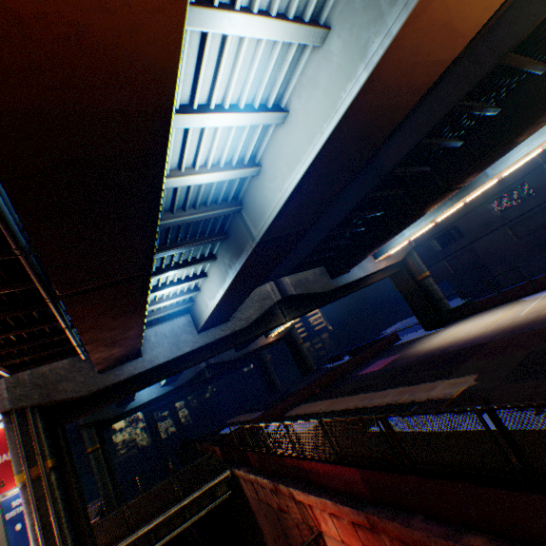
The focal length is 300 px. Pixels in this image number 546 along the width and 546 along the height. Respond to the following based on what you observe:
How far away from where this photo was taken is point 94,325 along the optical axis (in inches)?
368

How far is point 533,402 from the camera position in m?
4.36

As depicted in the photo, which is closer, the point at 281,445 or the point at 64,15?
the point at 64,15

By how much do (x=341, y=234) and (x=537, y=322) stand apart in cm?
1093

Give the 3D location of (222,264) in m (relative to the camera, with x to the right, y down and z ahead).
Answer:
(-2.11, -0.34, 12.38)

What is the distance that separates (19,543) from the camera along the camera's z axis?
66.3 feet

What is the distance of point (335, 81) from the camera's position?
5693mm

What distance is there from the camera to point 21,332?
1045 cm

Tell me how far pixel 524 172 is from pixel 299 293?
83.7 feet

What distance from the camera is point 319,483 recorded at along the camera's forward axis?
10115mm

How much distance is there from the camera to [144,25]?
2907 millimetres

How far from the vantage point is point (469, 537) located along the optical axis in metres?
5.59

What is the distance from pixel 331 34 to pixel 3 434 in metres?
31.7

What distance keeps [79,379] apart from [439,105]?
64.9 feet

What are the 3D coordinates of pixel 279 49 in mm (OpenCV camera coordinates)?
(104, -4147, 5586)

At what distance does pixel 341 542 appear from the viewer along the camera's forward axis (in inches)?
379

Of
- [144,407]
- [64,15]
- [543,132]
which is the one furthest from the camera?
[144,407]

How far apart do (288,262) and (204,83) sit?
55.0ft

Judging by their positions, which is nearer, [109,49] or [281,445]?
[109,49]

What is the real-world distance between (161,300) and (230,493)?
1504 centimetres

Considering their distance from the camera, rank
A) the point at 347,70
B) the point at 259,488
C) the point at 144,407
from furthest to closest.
the point at 144,407 → the point at 259,488 → the point at 347,70

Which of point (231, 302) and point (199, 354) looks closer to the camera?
point (231, 302)

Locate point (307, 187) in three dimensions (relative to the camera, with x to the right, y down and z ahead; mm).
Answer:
(879, -2201, 7856)
